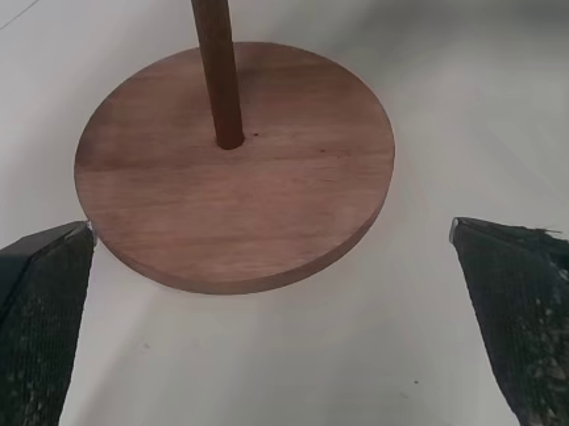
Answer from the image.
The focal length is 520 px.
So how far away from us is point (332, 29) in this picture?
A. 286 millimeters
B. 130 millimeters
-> A. 286 millimeters
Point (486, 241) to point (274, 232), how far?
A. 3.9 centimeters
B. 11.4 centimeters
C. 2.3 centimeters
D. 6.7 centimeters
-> B. 11.4 centimeters
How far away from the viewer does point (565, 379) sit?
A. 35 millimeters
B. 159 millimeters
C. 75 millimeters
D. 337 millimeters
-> C. 75 millimeters
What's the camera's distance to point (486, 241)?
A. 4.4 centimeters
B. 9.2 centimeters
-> B. 9.2 centimeters
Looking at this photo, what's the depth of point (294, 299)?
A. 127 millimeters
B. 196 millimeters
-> B. 196 millimeters
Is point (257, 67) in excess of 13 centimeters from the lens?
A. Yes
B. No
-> A. Yes
